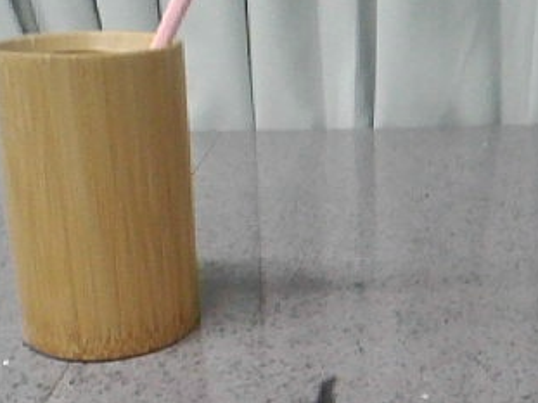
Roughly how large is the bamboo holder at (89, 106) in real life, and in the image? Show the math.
Actual size: about 14.9 cm
Edge pixels: (83, 33), (107, 359)
Size in pixels = sqrt((107 - 83)^2 + (359 - 33)^2) = 327 px
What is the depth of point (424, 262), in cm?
46.0
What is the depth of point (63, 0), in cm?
74.2
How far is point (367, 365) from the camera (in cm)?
35.4
